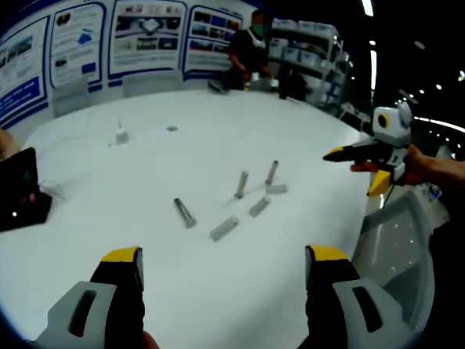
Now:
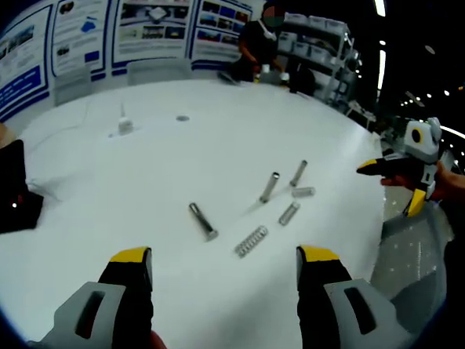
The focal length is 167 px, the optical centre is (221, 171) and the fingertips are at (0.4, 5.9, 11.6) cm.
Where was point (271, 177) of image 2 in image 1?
[241, 175]
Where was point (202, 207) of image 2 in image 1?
[184, 201]
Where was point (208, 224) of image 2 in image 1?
[189, 215]
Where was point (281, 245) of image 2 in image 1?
[251, 232]
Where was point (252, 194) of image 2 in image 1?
[230, 190]
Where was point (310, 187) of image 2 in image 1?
[284, 184]
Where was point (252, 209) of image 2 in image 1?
[228, 203]
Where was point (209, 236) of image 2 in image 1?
[189, 224]
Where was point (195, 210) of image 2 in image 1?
[179, 204]
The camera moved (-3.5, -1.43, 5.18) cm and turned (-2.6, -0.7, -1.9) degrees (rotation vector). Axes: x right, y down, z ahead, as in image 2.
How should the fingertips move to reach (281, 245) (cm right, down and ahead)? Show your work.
Same point in image 1: (251, 232)
Lens distortion: too large to triangulate
Estimated depth ≈ 20.7 cm
Right of the camera ≈ 8.5 cm
Down from the camera ≈ 10.4 cm
From the fingertips = (right, down, depth) - fingertips = (8.5, 10.4, 20.7) - (0.4, 5.9, 11.6) = (8.1, 4.5, 9.1) cm
Between the fingers? no
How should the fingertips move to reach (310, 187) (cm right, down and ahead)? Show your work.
Same point in image 1: (284, 184)
Lens distortion: too large to triangulate
Estimated depth ≈ 29.4 cm
Right of the camera ≈ 17.6 cm
Down from the camera ≈ 3.0 cm
From the fingertips = (right, down, depth) - fingertips = (17.6, 3.0, 29.4) - (0.4, 5.9, 11.6) = (17.2, -2.9, 17.8) cm
Between the fingers? no
